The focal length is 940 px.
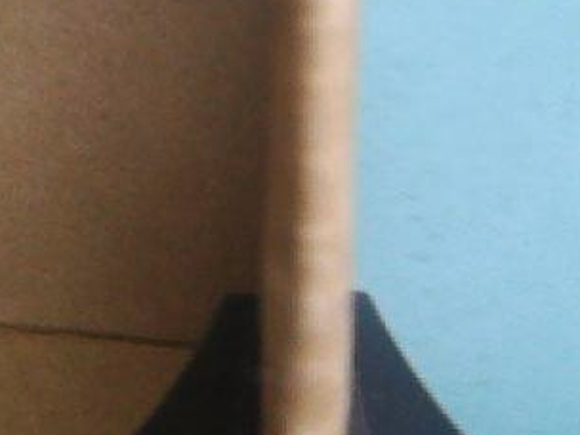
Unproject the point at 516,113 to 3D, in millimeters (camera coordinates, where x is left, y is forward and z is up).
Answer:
(-74, 308, 34)

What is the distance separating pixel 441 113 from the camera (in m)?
0.303

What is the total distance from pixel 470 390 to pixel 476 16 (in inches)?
4.76

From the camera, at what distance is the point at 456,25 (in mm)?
302

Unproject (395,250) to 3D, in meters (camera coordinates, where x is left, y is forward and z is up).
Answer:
(-0.034, 0.305, -0.010)

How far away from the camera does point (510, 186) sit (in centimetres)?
30.9

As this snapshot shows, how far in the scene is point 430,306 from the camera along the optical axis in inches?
12.13

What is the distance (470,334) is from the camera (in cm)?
31.1

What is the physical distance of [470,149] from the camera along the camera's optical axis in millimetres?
306

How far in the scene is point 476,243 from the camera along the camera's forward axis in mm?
309

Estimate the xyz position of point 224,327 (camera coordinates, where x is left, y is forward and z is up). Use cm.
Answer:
(0.7, 10.9, -1.2)

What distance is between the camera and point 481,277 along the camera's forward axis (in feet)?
1.017

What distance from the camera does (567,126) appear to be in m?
0.311
